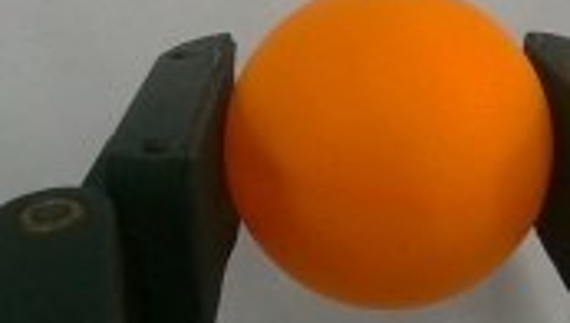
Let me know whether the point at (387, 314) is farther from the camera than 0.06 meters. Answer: yes
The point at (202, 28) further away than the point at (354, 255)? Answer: yes
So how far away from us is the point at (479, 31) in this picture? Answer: 0.092 meters
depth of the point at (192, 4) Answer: 0.145 meters
